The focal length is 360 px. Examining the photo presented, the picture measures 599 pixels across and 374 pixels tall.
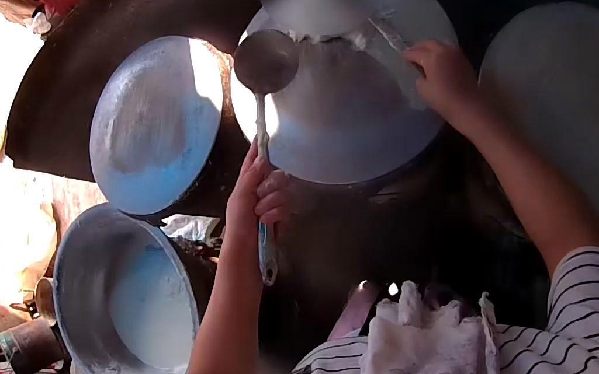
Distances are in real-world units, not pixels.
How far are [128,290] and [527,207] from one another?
40.93 inches

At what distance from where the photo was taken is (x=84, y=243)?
89.8 centimetres

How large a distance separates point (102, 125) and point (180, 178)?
0.907ft

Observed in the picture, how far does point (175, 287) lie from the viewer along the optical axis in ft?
3.026

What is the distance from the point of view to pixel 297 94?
546mm

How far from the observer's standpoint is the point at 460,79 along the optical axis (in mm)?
398

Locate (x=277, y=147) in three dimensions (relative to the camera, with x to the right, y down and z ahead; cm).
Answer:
(-3.4, -6.1, 55.3)

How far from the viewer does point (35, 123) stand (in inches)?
31.48

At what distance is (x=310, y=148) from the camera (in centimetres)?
53.4

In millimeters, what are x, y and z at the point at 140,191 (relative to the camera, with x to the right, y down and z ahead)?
(-309, 9, 652)

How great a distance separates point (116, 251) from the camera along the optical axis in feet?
3.172

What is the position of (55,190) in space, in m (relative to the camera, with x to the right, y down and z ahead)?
(-1.650, 0.035, 2.036)

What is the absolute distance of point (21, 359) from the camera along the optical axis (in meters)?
1.210

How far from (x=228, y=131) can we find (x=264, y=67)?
153 mm

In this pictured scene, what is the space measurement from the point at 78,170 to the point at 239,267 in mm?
834

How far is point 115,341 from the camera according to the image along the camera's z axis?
934 millimetres

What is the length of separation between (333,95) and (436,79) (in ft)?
0.564
